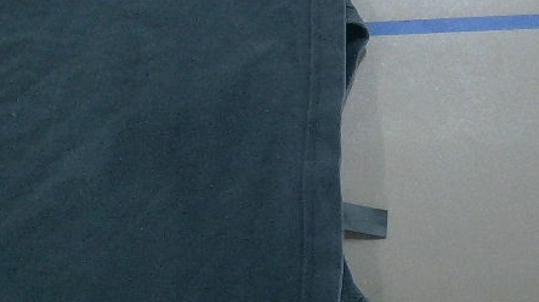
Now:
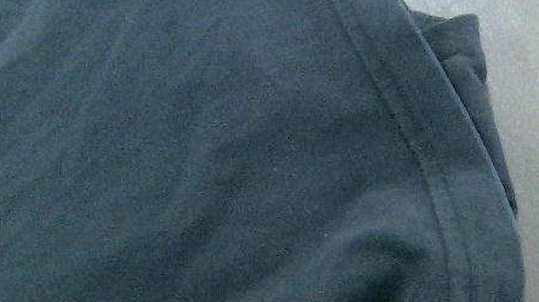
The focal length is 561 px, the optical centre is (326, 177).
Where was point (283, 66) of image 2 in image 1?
[252, 290]
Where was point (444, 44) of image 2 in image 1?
out of view
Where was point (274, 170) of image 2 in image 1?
out of view
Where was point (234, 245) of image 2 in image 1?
out of view
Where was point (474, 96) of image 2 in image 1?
out of view
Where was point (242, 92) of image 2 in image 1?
[218, 296]
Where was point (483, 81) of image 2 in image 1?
out of view
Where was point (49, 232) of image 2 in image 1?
out of view
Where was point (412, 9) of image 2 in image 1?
[354, 281]
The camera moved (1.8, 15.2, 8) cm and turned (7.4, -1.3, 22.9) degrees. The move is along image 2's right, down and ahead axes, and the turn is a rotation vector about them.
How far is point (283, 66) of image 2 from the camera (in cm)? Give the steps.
Same point in image 1: (252, 290)
Lens distortion: small
Without the rotation = (252, 290) rotated by (-7.4, 1.3, -22.9) degrees = (328, 384)
Parallax in y = 384 - 66 = 318 px
Pixels from centre = 384 - 177 = 207 px
Depth = (focal length * move down - pixels from centre * move ahead) / parallax = (561 * 15.2 - 207 * 8) / 318 = (8527.2 - 1656) / 318 = 6871.2 / 318 = 21.6 cm
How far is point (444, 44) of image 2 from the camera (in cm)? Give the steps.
Same point in image 1: out of view, so can't triangulate
Estimated depth ≈ 19.9 cm
